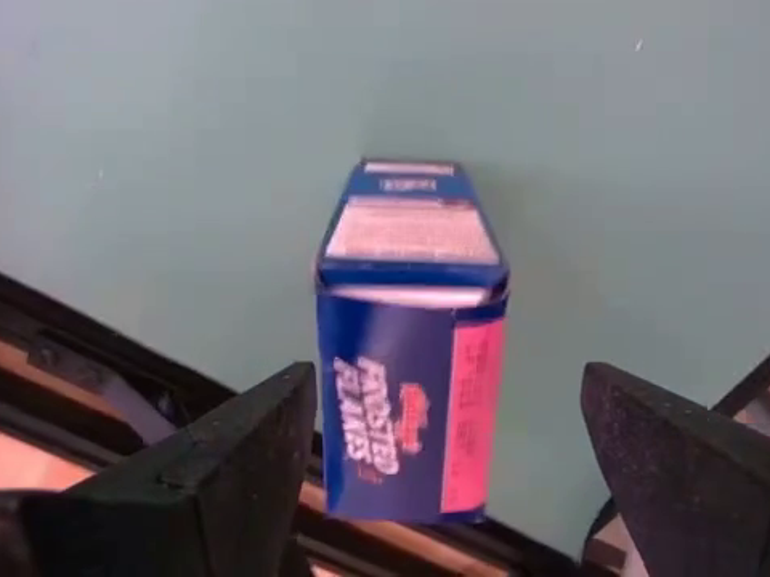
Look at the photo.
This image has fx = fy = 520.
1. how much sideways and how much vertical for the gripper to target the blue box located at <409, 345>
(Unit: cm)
Left 0.9 cm / up 1.0 cm
